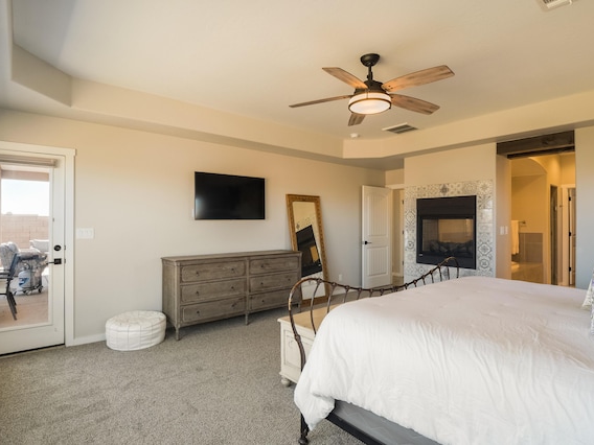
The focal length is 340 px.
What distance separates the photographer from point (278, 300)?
467 centimetres

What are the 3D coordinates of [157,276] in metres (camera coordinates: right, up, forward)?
(-1.72, -0.66, 4.18)

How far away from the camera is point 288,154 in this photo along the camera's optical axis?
533 cm

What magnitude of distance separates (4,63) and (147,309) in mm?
2792

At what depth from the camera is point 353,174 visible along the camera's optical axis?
253 inches

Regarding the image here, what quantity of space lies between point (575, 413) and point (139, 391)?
8.99 ft

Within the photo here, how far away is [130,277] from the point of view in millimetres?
3994

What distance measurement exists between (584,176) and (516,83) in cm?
158

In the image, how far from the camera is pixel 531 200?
6638 mm

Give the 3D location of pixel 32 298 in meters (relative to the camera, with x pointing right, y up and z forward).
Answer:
(-2.79, -0.80, 3.58)

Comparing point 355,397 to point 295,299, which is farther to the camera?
point 295,299

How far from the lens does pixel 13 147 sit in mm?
3343

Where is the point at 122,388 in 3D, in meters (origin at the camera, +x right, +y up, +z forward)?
(-1.39, -1.32, 2.70)

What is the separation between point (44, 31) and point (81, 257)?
2214mm

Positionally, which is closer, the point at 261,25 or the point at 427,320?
the point at 427,320

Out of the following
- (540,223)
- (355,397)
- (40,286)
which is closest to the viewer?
(355,397)

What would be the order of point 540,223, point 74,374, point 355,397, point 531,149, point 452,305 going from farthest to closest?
point 540,223
point 531,149
point 74,374
point 452,305
point 355,397

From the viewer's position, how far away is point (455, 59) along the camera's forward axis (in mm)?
2897

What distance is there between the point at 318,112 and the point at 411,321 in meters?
3.18

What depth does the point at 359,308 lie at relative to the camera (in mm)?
1897

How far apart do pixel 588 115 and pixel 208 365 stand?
15.4ft

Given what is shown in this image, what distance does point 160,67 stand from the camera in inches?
120

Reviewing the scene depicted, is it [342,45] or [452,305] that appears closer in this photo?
[452,305]
